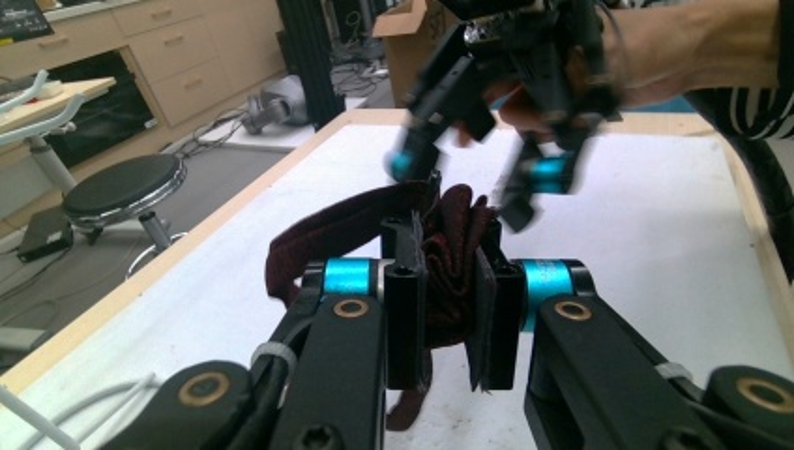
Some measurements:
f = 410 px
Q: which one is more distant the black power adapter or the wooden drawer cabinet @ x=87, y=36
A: the wooden drawer cabinet
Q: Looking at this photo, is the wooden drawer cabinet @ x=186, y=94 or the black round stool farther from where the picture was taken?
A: the wooden drawer cabinet
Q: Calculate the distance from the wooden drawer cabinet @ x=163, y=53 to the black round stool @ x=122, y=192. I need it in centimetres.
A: 183.2 cm
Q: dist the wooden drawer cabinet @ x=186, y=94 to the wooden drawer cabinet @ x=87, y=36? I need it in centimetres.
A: 60.1 cm
